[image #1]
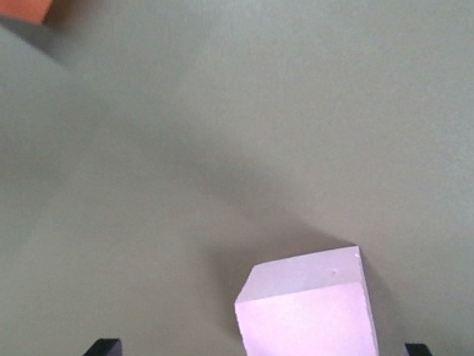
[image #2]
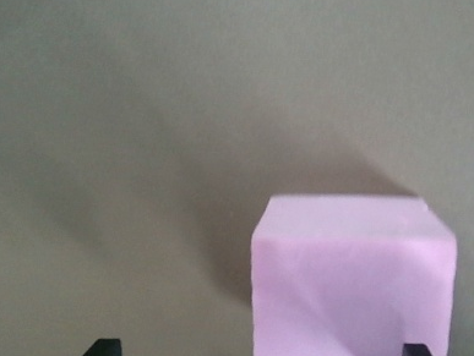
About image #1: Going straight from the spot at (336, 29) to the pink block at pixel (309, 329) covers 16cm.
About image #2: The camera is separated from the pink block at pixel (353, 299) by 14cm.
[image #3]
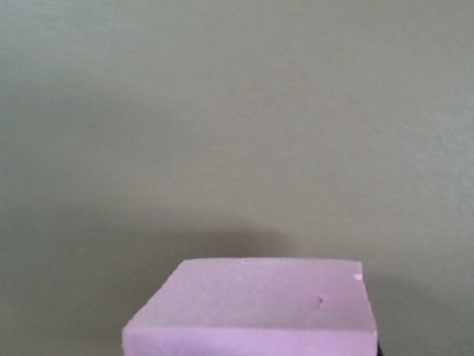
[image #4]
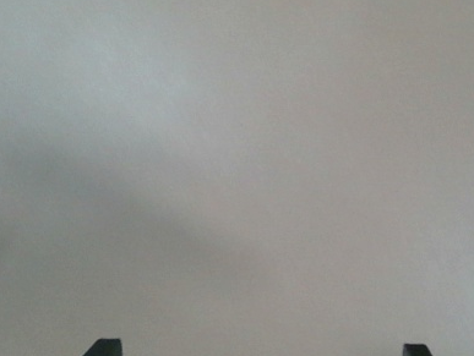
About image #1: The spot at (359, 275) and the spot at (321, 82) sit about 11cm from each other.
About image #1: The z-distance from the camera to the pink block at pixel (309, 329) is 22cm.
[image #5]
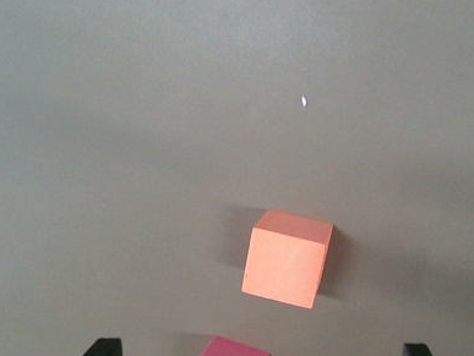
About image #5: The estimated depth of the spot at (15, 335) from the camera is 57cm.
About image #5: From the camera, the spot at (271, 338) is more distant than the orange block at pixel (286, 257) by 8cm.
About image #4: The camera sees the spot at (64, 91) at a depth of 42cm.
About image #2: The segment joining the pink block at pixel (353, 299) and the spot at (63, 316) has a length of 15cm.
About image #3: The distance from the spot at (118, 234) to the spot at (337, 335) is 14cm.
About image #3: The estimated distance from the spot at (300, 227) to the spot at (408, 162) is 6cm.
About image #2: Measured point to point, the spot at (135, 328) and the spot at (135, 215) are 6cm apart.
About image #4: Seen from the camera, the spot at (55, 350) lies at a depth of 40cm.
